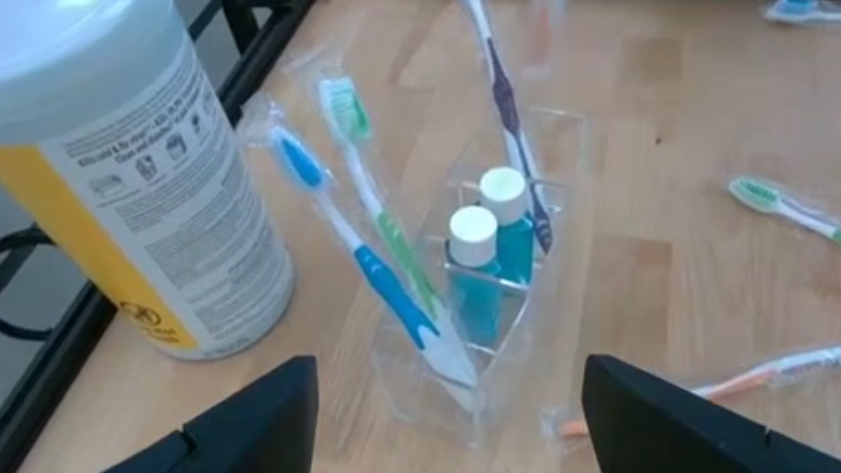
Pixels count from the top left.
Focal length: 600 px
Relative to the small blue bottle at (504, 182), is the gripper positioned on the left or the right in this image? left
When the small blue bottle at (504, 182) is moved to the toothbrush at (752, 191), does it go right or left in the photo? right
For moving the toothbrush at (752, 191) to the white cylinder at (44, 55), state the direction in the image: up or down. up
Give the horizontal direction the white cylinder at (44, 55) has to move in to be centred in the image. right
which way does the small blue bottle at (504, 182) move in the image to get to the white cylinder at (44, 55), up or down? up
